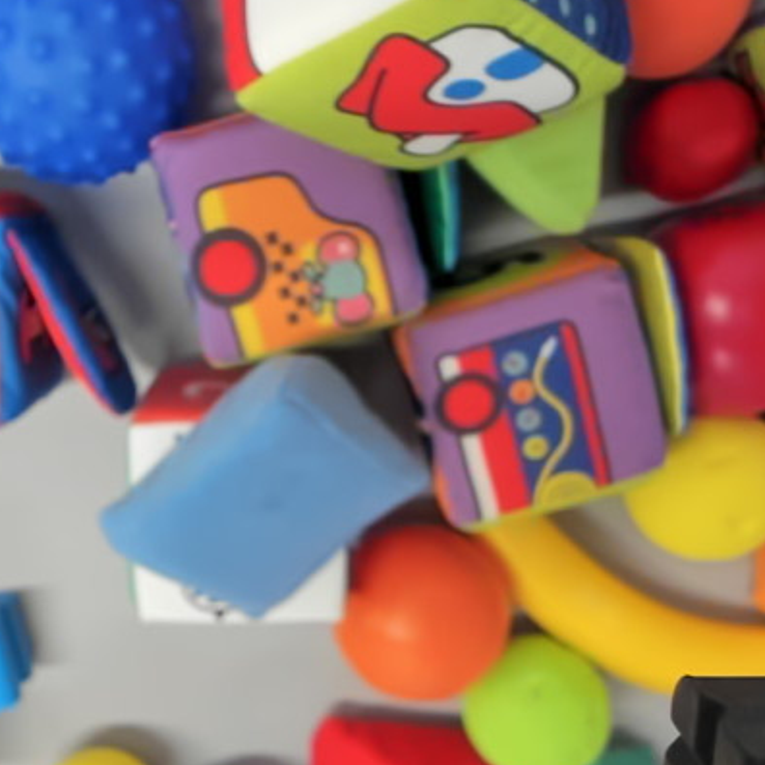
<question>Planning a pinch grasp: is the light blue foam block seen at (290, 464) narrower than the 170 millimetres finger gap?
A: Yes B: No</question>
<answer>A</answer>
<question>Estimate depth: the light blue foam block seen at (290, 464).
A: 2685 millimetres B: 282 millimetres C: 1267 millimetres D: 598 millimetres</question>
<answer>B</answer>
